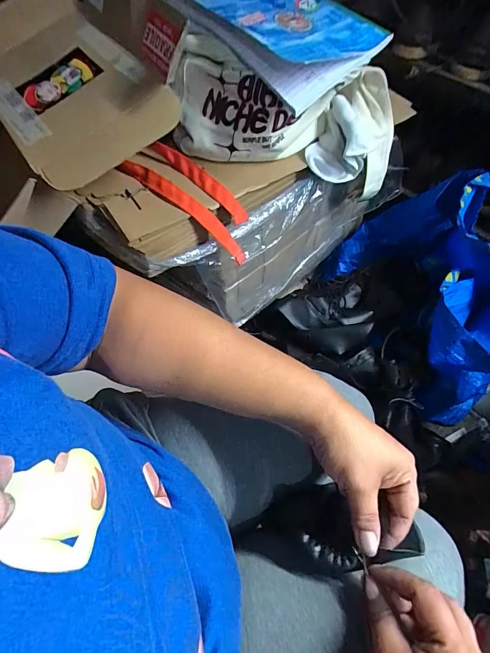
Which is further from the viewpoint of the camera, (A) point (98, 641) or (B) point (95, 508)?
(B) point (95, 508)

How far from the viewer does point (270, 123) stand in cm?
46.6

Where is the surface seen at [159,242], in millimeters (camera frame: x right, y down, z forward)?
(-116, -114, 478)

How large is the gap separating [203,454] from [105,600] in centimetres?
19.6

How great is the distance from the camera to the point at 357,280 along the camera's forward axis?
2.722ft

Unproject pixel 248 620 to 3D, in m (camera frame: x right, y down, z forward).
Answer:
(0.002, 0.235, 0.281)

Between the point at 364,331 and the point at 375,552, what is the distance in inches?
20.39

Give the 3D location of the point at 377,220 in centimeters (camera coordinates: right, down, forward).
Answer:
(31.3, -25.1, 82.9)

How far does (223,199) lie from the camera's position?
498 mm

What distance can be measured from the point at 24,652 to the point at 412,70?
0.827m

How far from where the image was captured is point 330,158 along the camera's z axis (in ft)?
1.764

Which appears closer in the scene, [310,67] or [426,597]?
[426,597]

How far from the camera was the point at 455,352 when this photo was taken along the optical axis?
569 millimetres

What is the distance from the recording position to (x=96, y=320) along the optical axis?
0.835 ft

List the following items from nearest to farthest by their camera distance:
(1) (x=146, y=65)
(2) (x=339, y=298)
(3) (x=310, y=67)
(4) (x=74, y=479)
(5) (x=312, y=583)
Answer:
(4) (x=74, y=479), (5) (x=312, y=583), (3) (x=310, y=67), (1) (x=146, y=65), (2) (x=339, y=298)

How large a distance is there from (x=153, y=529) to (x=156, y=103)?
442mm

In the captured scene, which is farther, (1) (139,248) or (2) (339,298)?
(2) (339,298)

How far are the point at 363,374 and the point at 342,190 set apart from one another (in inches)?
13.85

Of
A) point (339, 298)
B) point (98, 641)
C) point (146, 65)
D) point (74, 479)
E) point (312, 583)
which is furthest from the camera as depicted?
point (339, 298)

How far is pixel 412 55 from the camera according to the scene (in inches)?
23.14

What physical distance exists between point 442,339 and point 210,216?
424mm

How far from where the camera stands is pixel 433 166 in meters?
0.792

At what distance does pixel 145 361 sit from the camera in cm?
26.7
